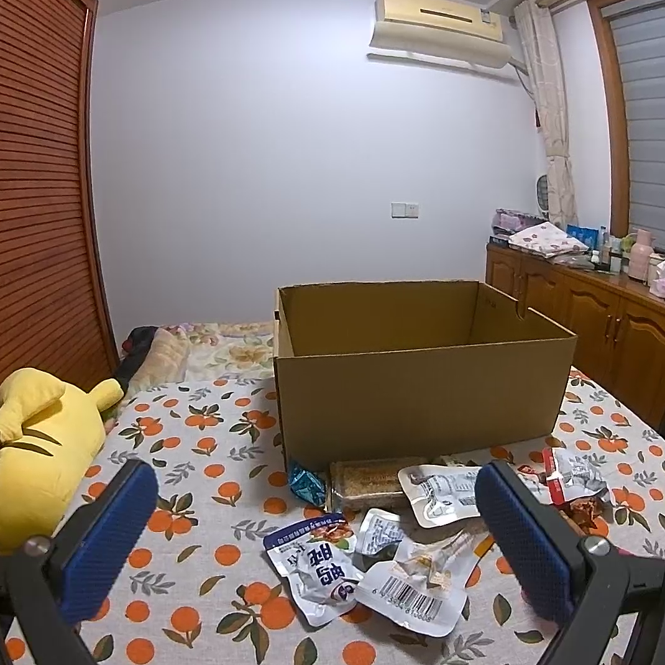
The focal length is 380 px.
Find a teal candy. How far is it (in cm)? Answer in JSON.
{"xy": [307, 483], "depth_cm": 31.1}
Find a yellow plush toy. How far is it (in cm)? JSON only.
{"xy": [35, 457], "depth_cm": 42.9}
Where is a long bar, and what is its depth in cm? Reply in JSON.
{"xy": [371, 480], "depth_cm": 31.5}
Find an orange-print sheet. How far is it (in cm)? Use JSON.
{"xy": [209, 643], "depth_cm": 18.7}
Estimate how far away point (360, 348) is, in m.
0.55
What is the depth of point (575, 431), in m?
0.38
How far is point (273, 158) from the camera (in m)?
1.93
